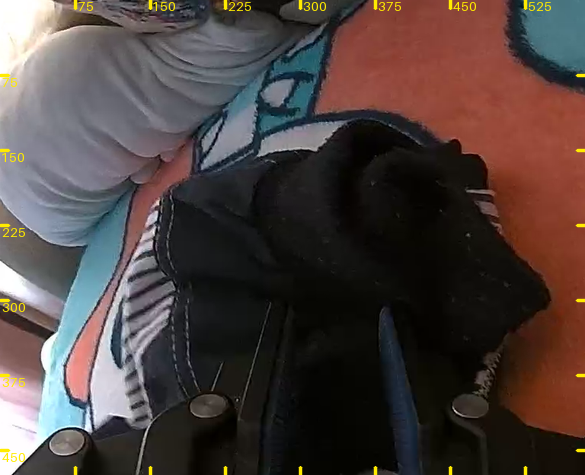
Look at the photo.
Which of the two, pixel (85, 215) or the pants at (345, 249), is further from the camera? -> pixel (85, 215)
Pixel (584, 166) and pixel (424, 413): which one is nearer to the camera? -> pixel (424, 413)
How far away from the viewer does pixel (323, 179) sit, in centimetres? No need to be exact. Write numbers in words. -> thirteen centimetres
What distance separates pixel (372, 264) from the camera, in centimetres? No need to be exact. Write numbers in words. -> twelve centimetres
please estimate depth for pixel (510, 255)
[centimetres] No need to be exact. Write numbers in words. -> eleven centimetres
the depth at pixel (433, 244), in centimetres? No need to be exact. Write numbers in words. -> twelve centimetres
